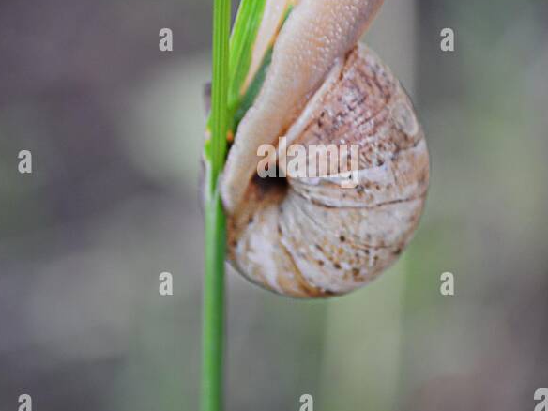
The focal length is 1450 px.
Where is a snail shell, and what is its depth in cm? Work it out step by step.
Location: (337, 205)
Endpoints: (279, 292), (396, 80)
Size in the image = √((396 - 279)² + (292 - 80)²) = 242 px
Real size ≈ 1.4 cm
Distance from the camera = focal length · real size / size in the image = 1450 · 1.4 / 242 = 8.4 cm
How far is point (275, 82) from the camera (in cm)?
8.4
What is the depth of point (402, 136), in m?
0.09
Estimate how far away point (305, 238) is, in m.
0.09
